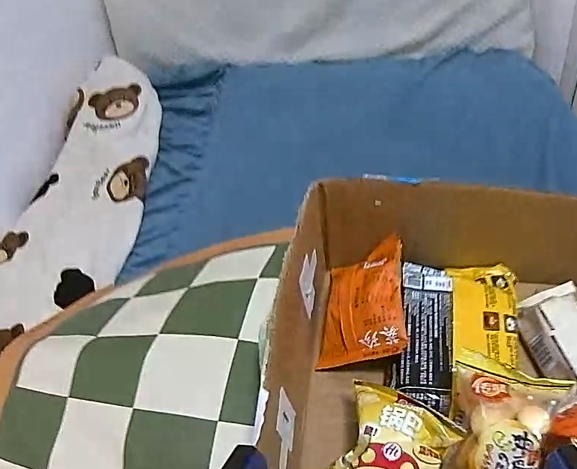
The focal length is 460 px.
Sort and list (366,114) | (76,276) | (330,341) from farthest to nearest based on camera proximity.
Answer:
(366,114), (76,276), (330,341)

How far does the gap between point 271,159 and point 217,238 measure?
27.1 cm

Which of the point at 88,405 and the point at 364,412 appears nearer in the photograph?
the point at 364,412

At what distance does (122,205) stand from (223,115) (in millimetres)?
432

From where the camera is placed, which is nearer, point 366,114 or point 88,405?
point 88,405

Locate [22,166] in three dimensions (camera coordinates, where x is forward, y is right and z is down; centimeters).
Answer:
(113.3, -75.2, -21.9)

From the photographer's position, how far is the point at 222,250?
53.9cm

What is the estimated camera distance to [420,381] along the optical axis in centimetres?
30.6

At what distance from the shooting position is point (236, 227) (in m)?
1.039

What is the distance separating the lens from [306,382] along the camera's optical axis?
0.348 metres

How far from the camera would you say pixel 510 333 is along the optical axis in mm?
324

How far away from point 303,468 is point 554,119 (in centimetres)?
120.9

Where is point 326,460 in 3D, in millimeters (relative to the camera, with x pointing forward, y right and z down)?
(309, 23, 164)

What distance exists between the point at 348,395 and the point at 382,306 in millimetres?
76

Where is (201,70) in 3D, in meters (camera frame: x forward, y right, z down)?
(1.584, -0.334, -0.591)

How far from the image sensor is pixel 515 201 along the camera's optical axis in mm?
344

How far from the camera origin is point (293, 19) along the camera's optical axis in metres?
1.485

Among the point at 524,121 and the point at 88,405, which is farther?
the point at 524,121

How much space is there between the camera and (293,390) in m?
0.306

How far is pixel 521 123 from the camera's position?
112.5cm

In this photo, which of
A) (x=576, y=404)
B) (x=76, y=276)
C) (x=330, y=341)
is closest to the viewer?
(x=576, y=404)

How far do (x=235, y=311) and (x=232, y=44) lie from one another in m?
1.375

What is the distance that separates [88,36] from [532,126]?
1467mm
